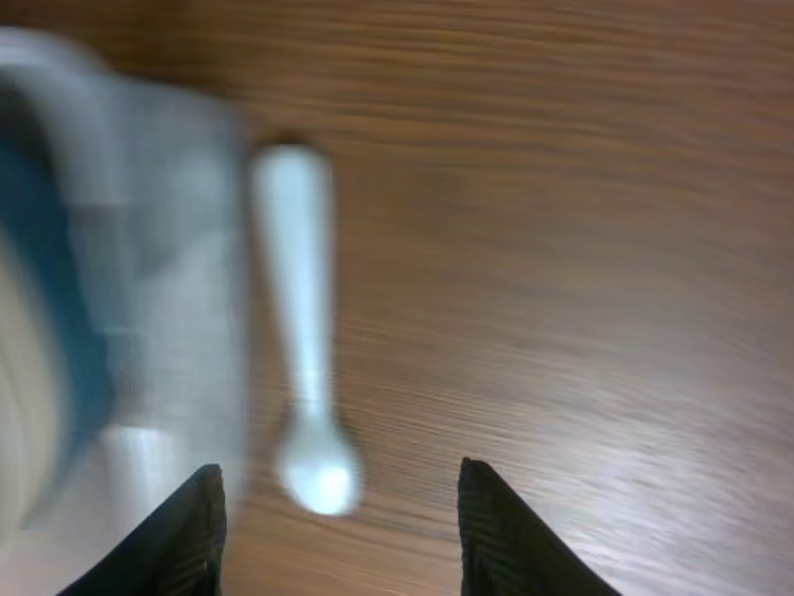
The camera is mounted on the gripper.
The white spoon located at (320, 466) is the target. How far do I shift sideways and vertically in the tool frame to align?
4 mm left and 93 mm down
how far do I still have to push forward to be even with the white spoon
110 mm
